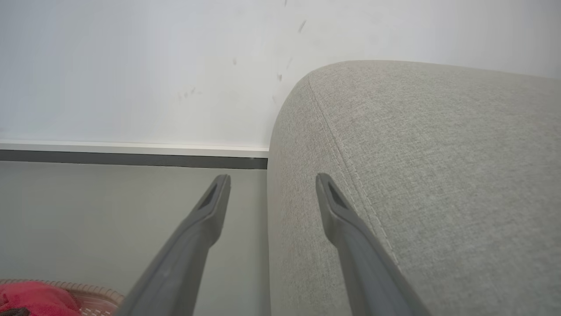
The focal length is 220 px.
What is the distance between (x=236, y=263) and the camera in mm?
393

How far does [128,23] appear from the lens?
0.337 m

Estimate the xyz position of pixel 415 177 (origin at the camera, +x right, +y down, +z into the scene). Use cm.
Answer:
(7.2, 0.1, 11.3)

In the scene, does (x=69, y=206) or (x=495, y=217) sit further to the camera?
(x=69, y=206)

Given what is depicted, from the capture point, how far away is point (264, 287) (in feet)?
1.197

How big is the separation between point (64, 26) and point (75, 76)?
0.282 feet

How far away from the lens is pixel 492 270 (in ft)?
0.256

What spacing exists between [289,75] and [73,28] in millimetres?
375

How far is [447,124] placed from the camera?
0.445 ft

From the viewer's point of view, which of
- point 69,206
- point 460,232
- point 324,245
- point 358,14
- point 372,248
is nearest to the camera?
point 372,248

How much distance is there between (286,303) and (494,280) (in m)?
0.115

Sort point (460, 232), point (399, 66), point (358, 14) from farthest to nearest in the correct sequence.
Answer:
point (358, 14)
point (399, 66)
point (460, 232)

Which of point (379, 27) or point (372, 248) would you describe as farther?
point (379, 27)

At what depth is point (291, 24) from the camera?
0.351m

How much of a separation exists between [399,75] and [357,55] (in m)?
0.229

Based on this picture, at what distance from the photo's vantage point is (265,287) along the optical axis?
0.365 m

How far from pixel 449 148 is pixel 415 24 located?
36.5cm

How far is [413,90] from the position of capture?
0.174m

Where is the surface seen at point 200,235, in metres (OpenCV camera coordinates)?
(-0.030, 0.022, 0.079)

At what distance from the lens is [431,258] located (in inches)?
3.47

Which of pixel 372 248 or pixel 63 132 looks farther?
pixel 63 132

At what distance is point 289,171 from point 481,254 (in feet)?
0.458

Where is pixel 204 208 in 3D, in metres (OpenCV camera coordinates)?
(-0.032, 0.013, 0.088)
